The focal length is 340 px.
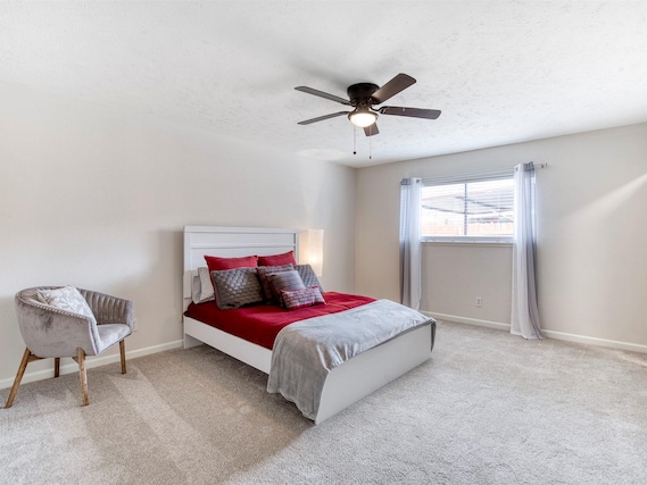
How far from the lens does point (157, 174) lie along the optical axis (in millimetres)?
3564

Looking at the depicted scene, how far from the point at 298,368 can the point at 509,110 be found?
9.85 feet

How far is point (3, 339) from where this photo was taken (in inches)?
110

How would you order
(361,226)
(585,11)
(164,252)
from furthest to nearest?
(361,226)
(164,252)
(585,11)

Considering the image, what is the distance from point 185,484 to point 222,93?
109 inches

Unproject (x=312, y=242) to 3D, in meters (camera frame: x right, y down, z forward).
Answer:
(-0.15, 0.00, 4.76)

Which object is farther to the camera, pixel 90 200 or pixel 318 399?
pixel 90 200

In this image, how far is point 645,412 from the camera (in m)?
2.27

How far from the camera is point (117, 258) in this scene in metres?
3.34

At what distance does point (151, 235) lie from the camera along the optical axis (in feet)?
11.7

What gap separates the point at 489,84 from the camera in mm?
2633

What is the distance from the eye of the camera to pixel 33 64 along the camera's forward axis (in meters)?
2.46

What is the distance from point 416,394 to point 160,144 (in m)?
3.43

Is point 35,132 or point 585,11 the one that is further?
point 35,132

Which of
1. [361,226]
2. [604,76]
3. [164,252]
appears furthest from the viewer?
[361,226]

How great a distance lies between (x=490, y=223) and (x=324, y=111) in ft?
9.05

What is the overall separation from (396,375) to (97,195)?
3.16 m

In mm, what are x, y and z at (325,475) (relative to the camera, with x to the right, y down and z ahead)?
(15, 1208, 1744)

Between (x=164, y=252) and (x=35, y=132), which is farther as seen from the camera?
(x=164, y=252)

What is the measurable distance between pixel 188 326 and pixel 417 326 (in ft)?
7.88

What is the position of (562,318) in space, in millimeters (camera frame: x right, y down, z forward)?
(2843, 906, 3906)

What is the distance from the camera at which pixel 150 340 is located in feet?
11.7

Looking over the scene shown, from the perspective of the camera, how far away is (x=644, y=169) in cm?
339
